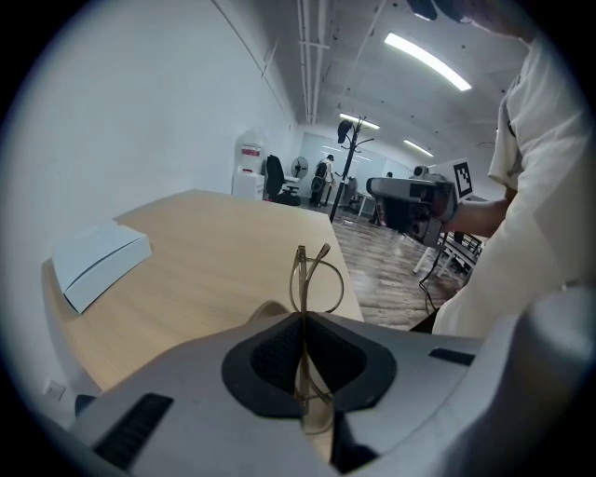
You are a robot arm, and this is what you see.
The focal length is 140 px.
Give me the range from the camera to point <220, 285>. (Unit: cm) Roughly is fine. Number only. 27
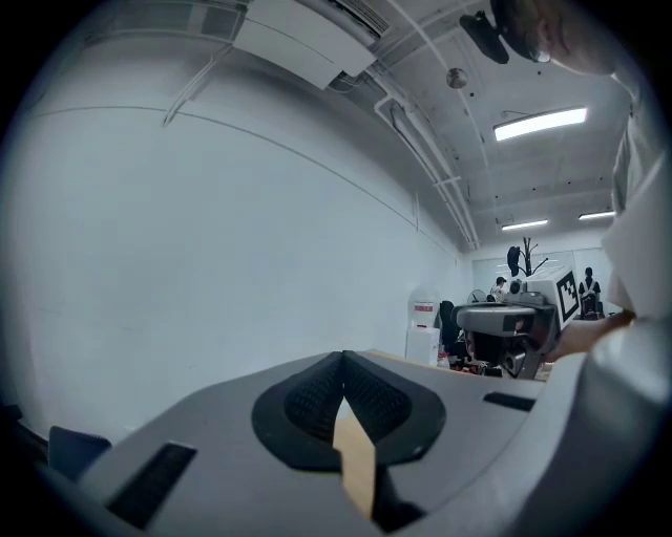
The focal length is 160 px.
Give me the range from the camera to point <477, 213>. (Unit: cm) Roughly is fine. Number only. 328
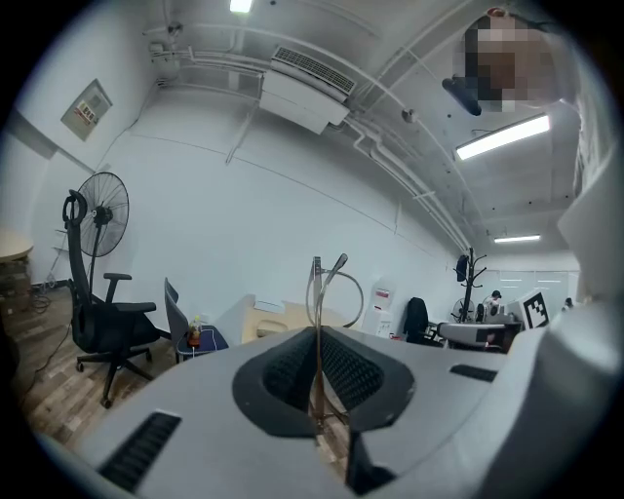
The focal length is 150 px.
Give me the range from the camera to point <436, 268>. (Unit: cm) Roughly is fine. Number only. 278
